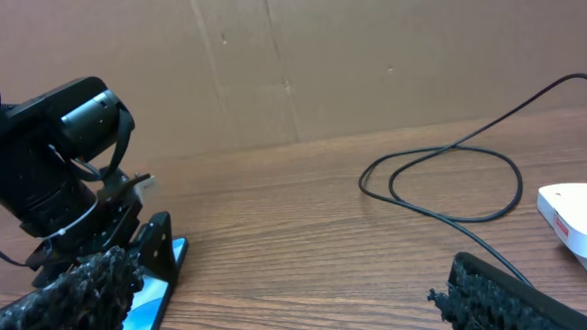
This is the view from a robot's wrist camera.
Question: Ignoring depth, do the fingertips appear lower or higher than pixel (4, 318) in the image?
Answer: higher

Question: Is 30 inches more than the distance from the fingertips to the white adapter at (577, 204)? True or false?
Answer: true

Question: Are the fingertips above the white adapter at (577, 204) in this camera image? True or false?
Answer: false

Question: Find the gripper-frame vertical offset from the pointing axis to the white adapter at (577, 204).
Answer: 3.7 inches down

